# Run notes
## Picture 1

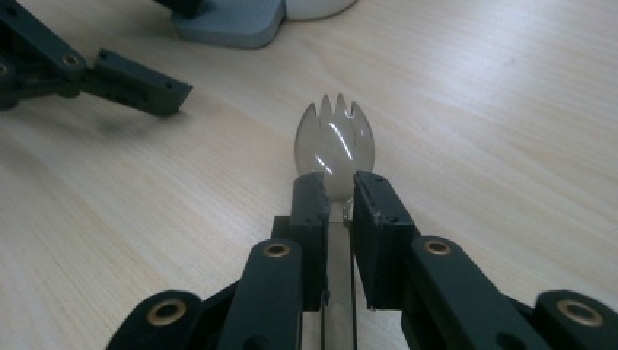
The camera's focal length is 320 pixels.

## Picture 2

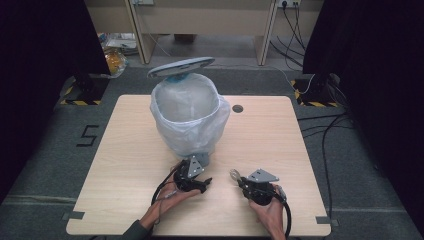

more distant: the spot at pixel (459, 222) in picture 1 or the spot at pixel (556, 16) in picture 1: spot at pixel (556, 16) in picture 1
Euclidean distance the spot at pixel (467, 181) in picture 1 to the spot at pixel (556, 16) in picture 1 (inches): 7
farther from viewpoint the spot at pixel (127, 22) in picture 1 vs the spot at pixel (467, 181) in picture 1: spot at pixel (127, 22) in picture 1
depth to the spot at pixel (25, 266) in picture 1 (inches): 5
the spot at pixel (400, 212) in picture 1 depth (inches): 3
